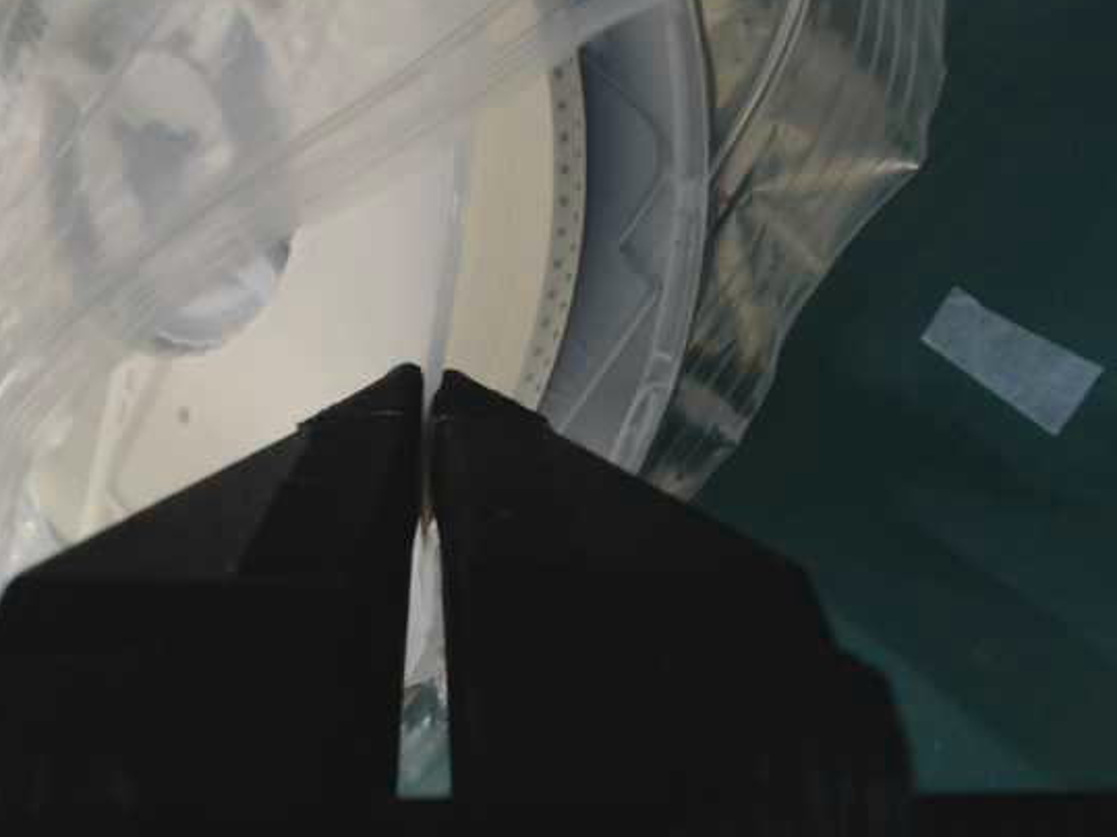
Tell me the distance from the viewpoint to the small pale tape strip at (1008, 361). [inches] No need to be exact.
About 6 in.
